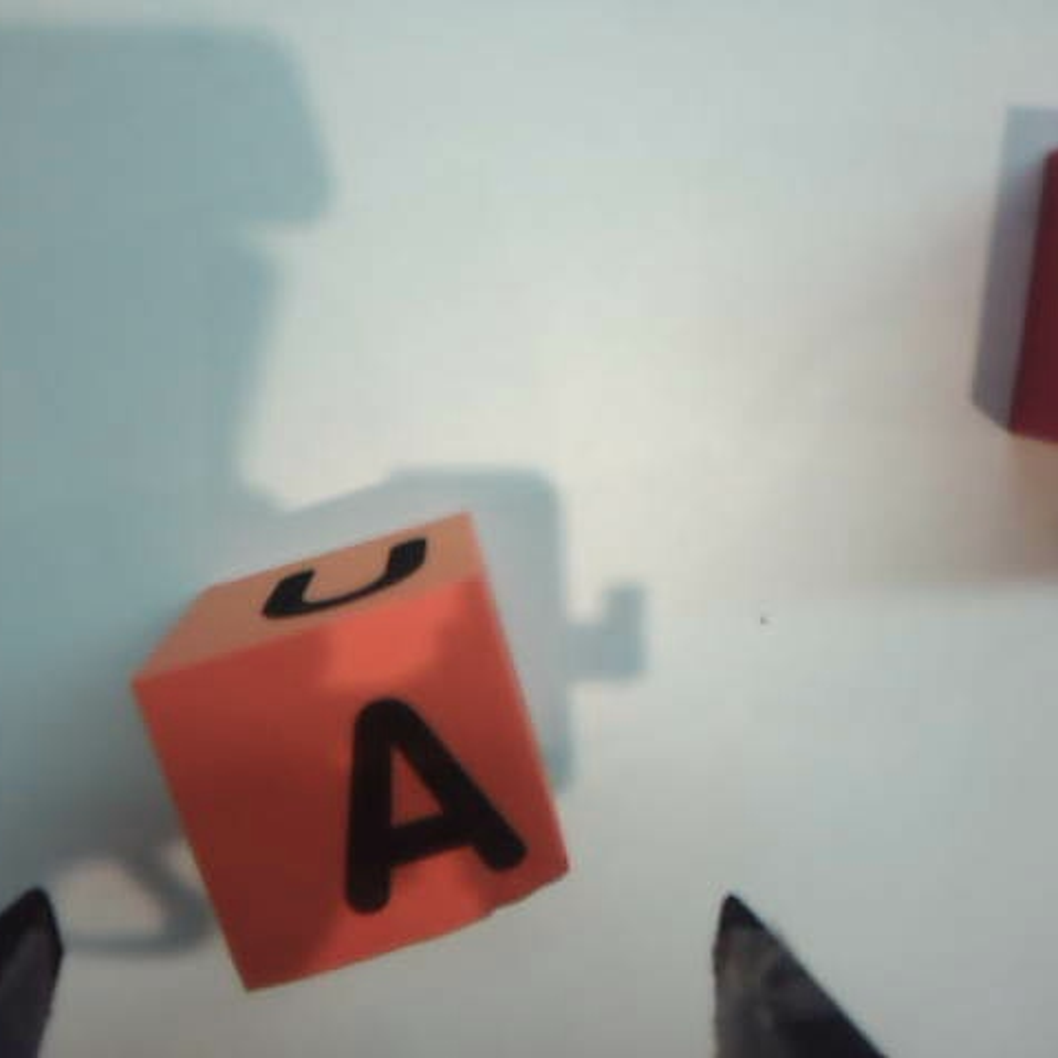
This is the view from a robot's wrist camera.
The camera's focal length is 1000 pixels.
The orange block @ 347,748 is roughly 5.3 cm across.
The distance from the camera to the orange block @ 347,748 is 14.4 cm.
